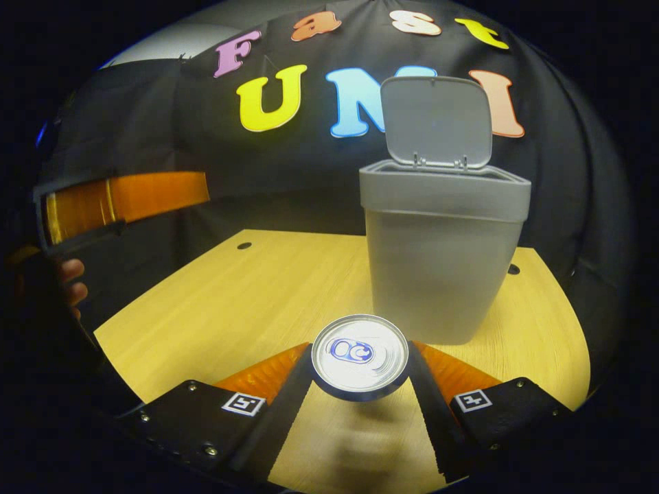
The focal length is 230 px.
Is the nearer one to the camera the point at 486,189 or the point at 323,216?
the point at 486,189

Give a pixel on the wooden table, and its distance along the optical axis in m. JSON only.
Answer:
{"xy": [235, 295], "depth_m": 0.448}

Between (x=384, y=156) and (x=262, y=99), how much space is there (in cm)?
48.4

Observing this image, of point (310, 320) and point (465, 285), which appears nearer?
point (465, 285)

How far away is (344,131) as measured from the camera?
55.5cm

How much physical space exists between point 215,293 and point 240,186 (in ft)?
1.52

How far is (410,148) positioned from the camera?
12.86 inches

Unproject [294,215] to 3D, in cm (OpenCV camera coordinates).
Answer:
(-12.2, -12.0, 73.4)

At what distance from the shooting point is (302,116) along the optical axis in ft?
1.86

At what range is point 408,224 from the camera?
0.691 feet

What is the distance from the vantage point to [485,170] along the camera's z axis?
0.28 meters

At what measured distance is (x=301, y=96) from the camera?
0.53 meters

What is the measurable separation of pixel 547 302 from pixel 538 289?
51 mm

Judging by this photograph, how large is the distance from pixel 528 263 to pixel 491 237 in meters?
0.45

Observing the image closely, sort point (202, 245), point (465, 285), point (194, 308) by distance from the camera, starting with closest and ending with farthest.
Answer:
1. point (465, 285)
2. point (194, 308)
3. point (202, 245)

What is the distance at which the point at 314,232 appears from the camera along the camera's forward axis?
74.4 cm

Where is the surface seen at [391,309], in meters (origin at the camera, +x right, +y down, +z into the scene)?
(0.083, 0.098, 0.281)

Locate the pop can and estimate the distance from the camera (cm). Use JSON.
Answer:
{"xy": [359, 358], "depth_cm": 12.1}

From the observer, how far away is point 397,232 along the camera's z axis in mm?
222

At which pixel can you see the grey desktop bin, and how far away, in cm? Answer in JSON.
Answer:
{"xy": [441, 254], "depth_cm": 20.8}
